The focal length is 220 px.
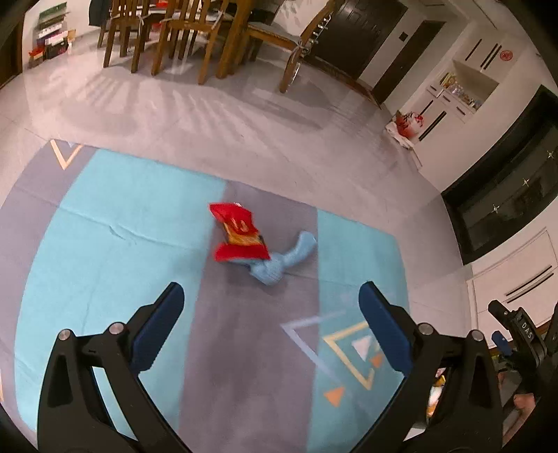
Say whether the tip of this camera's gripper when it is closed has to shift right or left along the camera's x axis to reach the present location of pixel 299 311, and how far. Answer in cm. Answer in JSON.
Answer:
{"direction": "right", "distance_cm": 3.7}

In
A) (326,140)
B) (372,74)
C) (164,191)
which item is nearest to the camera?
(164,191)

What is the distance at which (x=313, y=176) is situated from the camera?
3.099 feet

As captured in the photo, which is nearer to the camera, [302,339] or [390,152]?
[302,339]

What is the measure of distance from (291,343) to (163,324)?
20.3 centimetres

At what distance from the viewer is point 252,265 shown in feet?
0.843

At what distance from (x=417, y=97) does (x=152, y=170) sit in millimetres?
3062

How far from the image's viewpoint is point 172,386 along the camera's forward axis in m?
0.160

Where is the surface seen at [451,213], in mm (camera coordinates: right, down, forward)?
(1915, -126, 1675)

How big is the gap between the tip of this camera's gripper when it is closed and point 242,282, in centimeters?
13.5

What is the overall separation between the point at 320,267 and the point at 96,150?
1.369 ft

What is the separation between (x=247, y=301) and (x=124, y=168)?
263mm

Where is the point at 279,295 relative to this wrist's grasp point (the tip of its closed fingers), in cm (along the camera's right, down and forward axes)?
(1.0, 5.6, 13.4)

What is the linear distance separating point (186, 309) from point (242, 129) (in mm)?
908

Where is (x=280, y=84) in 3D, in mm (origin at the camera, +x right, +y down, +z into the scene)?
(68, -1042, 1345)

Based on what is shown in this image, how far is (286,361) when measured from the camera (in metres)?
0.223

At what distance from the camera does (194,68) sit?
1145 millimetres

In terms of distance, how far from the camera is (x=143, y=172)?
0.894 ft

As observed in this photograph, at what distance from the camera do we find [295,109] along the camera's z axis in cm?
127.6

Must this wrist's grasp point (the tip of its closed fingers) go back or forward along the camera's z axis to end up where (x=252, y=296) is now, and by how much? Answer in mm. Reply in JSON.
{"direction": "forward", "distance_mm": 121}

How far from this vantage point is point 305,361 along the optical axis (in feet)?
0.755

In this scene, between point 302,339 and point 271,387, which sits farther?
point 302,339

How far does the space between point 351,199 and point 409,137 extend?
68.83 inches

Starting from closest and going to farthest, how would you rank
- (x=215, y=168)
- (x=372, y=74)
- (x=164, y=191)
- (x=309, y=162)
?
(x=164, y=191) < (x=215, y=168) < (x=309, y=162) < (x=372, y=74)

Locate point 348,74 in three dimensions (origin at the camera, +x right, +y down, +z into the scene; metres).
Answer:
(1.443, -2.824, 3.113)

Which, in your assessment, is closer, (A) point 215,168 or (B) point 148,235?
(B) point 148,235

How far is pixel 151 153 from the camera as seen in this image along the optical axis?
0.674 meters
